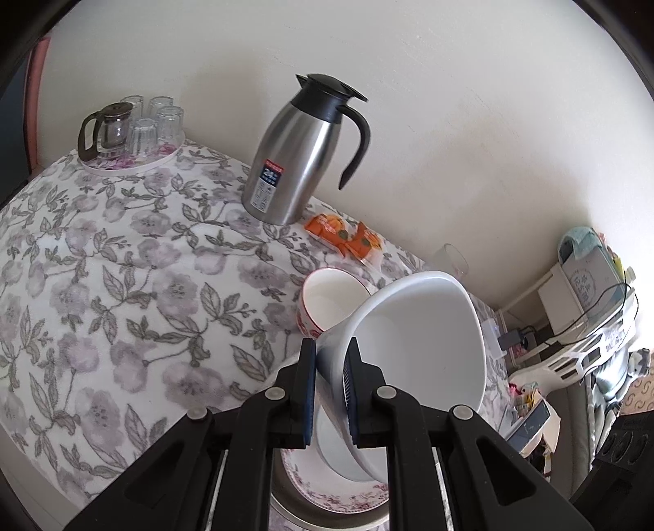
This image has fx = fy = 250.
the point at (473, 246) camera range (centimeters):
60.9
the point at (305, 179) depth value (centimeters):
39.3
depth of the point at (528, 318) (centimeters):
75.4
3D dist the point at (438, 304) to the point at (392, 246) (centimeters):
46.8
range to the point at (312, 145) (centimeters):
35.0
camera-to-point at (239, 233) distance (centimeters):
39.5
the point at (392, 246) or the point at (438, 304) farther away:
point at (392, 246)
distance the point at (528, 318) to the point at (312, 145) (centimeters):
99.1
